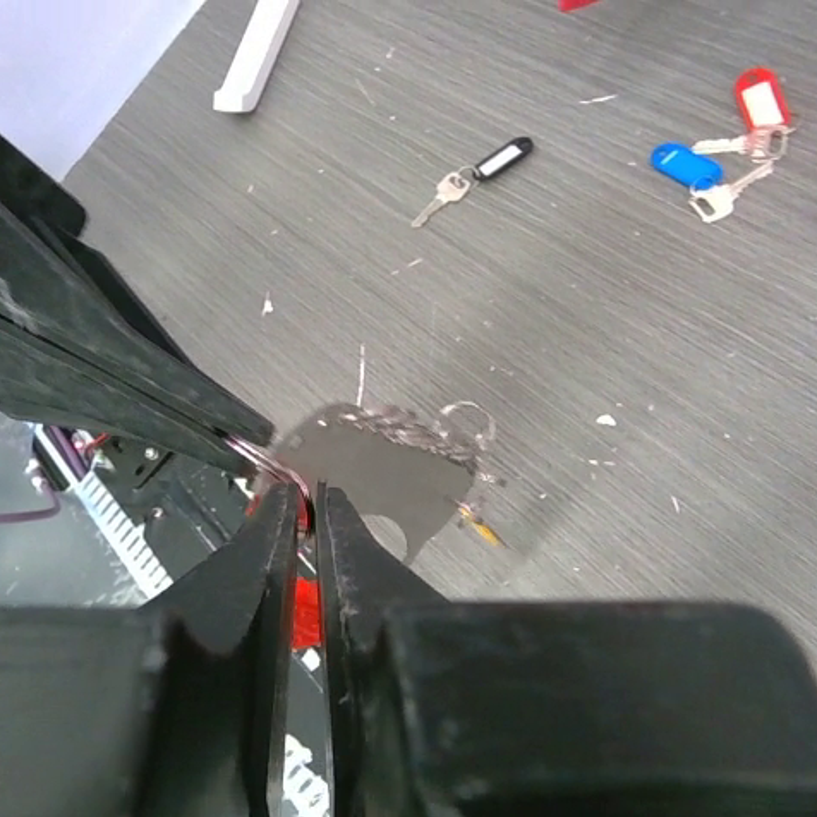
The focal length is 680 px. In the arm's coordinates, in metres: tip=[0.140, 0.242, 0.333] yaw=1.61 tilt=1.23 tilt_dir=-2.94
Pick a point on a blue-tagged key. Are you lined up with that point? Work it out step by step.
Blue-tagged key: pixel (699, 172)
Spot straight below the gripper: (520, 594)
Error right in the image: about 0.141 m
Error up in the image: about 0.264 m
Image right, in the arm's axes = (cos(yaw), sin(yaw)) = (cos(1.61), sin(1.61)) = (-0.039, 0.999)
Image up, in the arm's axes = (-sin(yaw), cos(yaw)) = (-0.999, -0.039)
Move = error right * image right + error up * image up = 0.141 * (-0.039, 0.999) + 0.264 * (-0.999, -0.039) = (-0.269, 0.131) m
Target = tip + move = (0.140, 0.242) + (-0.269, 0.131) = (-0.129, 0.373) m
Length of the move = sqrt((-0.269)^2 + 0.131^2) = 0.299 m
Lined up (within 0.02 m)? 0.299 >= 0.02, so no
